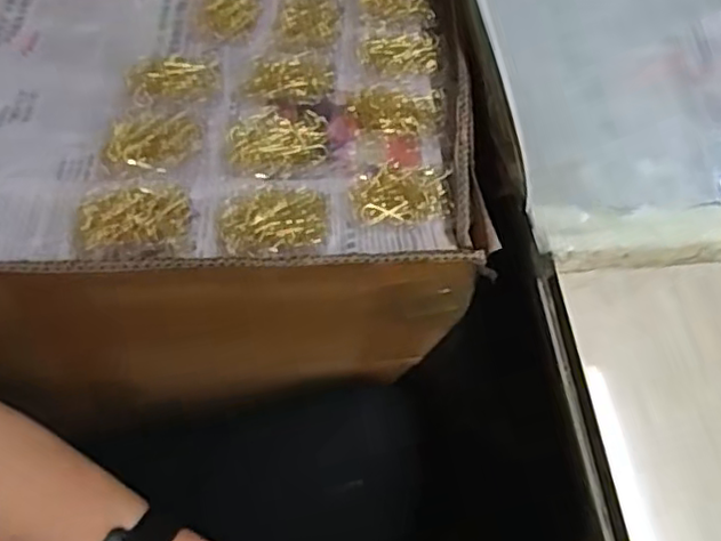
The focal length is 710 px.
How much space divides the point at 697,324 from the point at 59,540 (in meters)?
0.366

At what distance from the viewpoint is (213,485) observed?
0.636 m

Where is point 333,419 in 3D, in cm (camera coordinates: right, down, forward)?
(-2.2, 12.8, 64.4)

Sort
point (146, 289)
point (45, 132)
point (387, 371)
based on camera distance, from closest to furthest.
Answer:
point (146, 289)
point (45, 132)
point (387, 371)

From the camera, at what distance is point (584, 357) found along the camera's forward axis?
1.303 feet

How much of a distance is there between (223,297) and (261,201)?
2.62 inches

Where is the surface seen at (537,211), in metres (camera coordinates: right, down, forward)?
(0.113, -0.038, 0.442)

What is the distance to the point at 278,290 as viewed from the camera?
0.463 metres

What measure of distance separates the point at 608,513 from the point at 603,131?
0.810 feet

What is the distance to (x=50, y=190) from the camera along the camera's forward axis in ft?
1.577

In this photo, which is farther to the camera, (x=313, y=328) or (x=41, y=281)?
(x=313, y=328)

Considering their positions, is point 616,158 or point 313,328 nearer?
point 616,158

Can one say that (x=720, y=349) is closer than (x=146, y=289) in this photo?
Yes

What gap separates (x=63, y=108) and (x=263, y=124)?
148 mm

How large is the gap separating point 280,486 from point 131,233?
0.293 meters

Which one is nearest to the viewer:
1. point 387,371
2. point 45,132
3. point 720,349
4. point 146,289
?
point 720,349

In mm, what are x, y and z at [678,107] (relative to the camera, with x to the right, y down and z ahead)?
(224, -115, 479)

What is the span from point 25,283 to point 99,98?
16.3cm

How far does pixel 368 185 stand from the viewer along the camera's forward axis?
1.583 ft

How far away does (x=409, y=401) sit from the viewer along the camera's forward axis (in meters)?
0.643

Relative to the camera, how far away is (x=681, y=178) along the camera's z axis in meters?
0.457

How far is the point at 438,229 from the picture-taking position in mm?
471

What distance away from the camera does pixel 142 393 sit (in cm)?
56.3
